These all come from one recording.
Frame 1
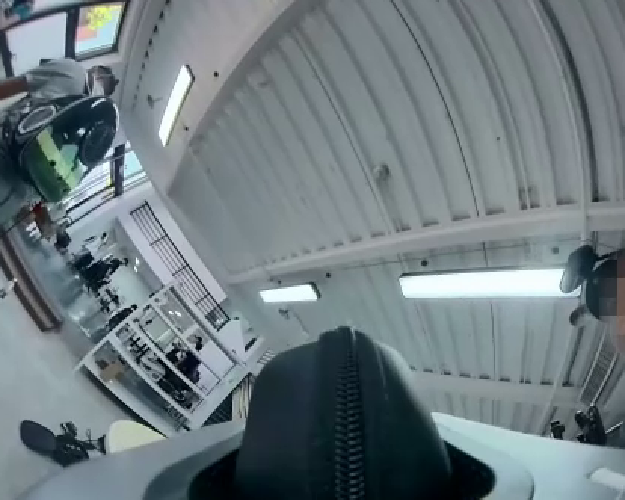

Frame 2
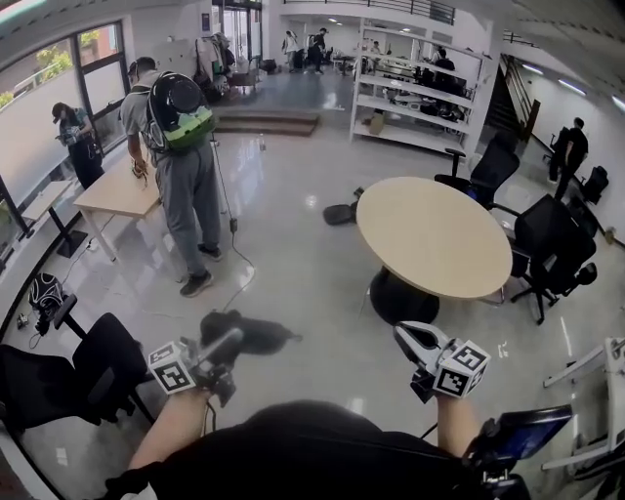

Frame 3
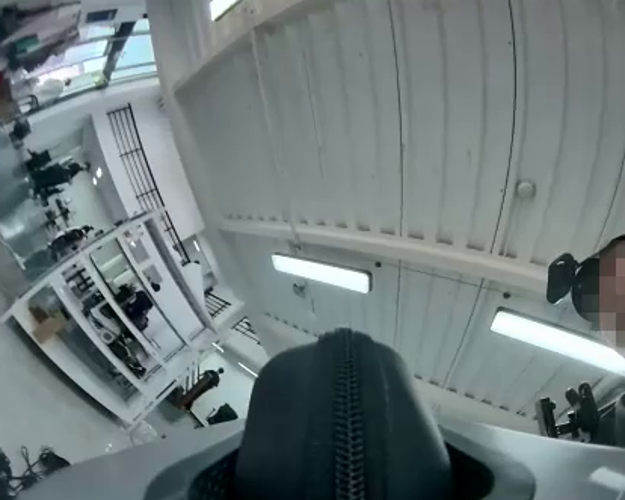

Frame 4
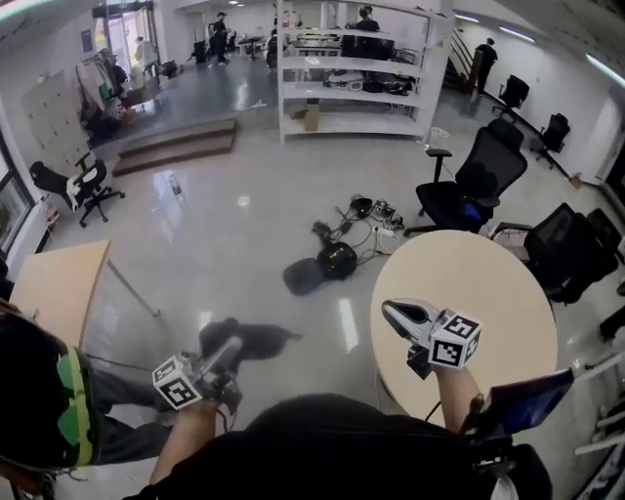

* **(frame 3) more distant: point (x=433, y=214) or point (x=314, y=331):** point (x=314, y=331)
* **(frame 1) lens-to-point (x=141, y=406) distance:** 8.8 ft
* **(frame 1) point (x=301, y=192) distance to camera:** 7.7 ft
